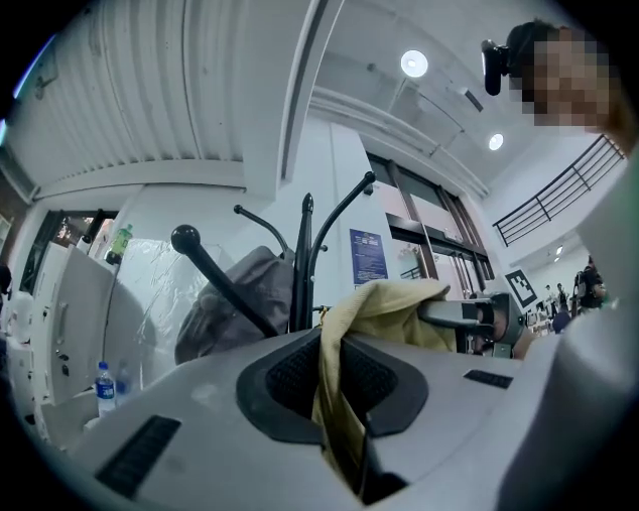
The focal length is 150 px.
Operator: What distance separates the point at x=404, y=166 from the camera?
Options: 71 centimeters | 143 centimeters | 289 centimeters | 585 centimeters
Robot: 289 centimeters
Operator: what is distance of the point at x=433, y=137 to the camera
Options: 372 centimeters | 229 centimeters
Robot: 229 centimeters
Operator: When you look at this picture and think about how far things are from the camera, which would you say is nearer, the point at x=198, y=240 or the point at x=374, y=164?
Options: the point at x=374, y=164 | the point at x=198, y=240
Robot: the point at x=198, y=240
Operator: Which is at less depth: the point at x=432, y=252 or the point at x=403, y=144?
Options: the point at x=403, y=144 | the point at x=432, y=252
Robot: the point at x=432, y=252
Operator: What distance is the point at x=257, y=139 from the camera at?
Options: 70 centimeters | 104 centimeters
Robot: 70 centimeters
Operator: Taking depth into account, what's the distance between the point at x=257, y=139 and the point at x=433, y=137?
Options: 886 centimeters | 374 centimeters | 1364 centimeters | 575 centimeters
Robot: 374 centimeters
